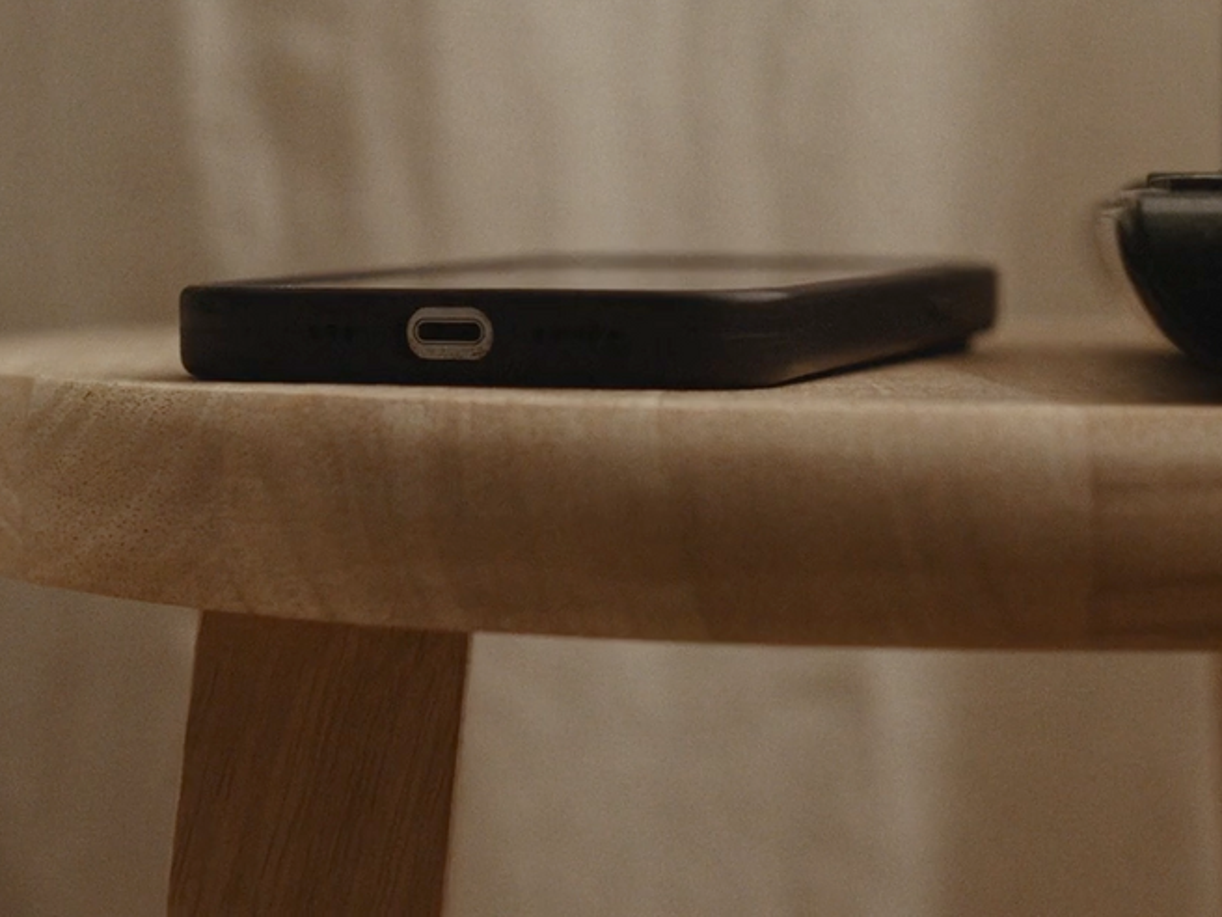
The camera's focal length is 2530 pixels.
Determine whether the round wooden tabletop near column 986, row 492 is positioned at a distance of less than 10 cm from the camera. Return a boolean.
False
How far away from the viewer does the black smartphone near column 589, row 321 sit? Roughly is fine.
The camera is 33 cm from the black smartphone near column 589, row 321.
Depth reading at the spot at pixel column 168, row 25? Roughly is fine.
Approximately 60 cm.
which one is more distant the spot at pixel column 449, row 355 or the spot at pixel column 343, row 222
the spot at pixel column 343, row 222
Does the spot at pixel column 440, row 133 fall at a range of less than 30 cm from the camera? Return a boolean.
False
